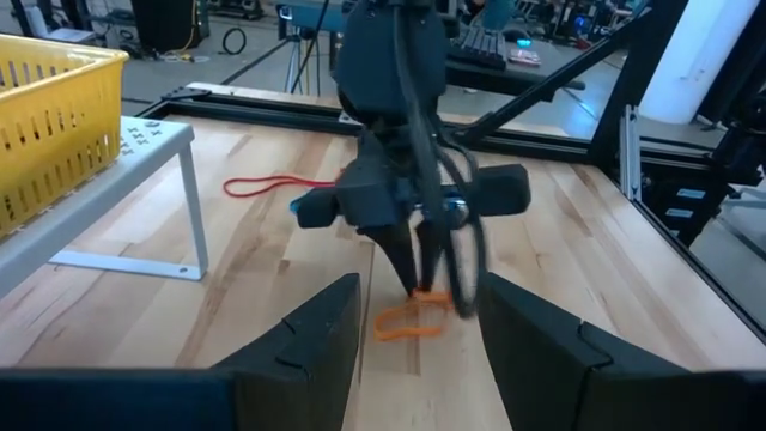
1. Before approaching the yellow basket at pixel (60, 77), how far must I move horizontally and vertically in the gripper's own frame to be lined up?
Left 150 mm, then up 56 mm
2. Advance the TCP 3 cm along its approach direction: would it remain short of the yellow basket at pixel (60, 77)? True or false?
True
